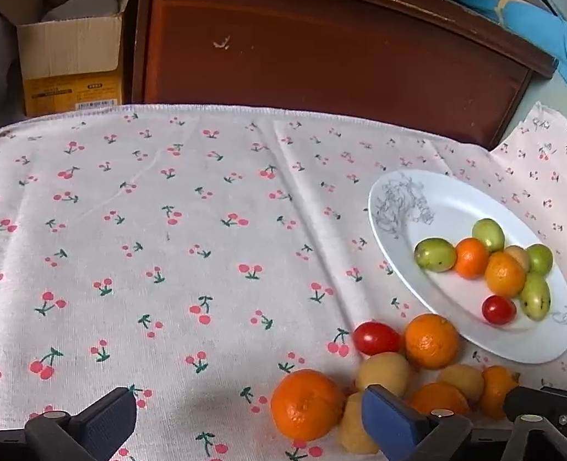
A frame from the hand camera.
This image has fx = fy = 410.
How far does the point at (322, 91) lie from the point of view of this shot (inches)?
15.9 inches
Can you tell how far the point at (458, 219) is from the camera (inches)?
13.8 inches
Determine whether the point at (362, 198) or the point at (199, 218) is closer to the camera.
the point at (199, 218)
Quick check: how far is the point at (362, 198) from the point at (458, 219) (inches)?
3.8 inches
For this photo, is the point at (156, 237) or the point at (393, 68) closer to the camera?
the point at (156, 237)
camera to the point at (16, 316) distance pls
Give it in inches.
7.0 inches
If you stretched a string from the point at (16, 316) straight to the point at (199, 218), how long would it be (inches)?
5.3 inches
